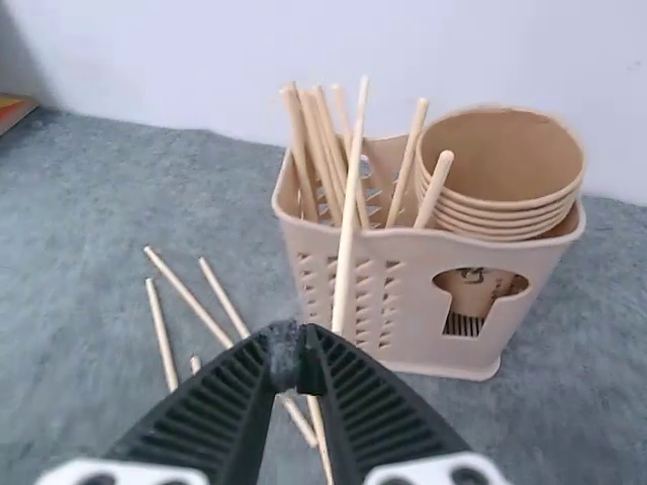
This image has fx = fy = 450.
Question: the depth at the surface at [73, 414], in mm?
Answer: Close to 315 mm.

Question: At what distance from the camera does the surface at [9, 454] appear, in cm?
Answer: I'd estimate 30 cm.

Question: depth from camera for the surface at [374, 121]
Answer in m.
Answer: About 0.45 m.

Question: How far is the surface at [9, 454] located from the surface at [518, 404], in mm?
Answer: Around 341 mm.

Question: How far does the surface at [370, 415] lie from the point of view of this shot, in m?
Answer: Depth: 0.09 m.

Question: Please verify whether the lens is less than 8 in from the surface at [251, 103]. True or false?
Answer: false

